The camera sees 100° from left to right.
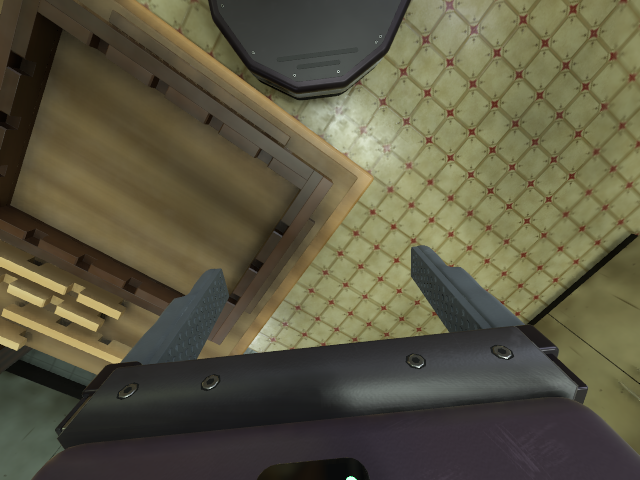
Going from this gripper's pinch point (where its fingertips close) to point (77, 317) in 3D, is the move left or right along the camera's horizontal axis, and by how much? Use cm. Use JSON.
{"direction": "left", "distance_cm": 27.5}

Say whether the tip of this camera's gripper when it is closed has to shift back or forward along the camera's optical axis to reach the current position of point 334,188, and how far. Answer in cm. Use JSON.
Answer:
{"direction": "forward", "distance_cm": 11.9}

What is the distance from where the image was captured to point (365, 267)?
4.014 ft

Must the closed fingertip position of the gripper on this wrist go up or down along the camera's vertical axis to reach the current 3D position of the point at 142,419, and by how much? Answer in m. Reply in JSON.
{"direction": "down", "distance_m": 0.020}

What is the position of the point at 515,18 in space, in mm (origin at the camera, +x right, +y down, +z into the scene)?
(647, -733, 899)

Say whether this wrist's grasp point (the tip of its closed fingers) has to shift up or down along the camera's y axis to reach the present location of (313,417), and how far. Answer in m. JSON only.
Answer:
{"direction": "down", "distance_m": 0.018}

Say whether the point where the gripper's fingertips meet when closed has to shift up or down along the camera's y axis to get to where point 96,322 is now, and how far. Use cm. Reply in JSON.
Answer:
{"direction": "down", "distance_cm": 7.6}

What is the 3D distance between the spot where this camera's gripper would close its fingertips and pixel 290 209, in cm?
11.6

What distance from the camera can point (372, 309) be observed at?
4.286ft

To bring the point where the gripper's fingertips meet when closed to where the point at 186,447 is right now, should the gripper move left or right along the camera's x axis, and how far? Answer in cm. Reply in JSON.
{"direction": "left", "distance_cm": 2.4}

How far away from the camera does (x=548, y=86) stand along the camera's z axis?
97.4 cm

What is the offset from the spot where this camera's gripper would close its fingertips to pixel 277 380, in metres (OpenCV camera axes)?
(-0.009, 0.015, -0.098)

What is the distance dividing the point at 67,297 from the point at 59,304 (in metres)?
0.013

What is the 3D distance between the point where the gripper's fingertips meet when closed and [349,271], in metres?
1.082

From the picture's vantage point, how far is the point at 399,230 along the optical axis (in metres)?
1.162

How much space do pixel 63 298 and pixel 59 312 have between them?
0.053 feet

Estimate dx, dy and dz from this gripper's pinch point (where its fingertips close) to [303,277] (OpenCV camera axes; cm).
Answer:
(-7.4, 15.1, 107.3)

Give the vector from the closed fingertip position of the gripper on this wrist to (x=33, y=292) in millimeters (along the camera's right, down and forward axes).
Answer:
(-315, 39, 137)

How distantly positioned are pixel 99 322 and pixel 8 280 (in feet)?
0.341

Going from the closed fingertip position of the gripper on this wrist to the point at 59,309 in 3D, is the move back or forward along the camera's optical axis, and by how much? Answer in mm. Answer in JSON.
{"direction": "forward", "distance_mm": 142}
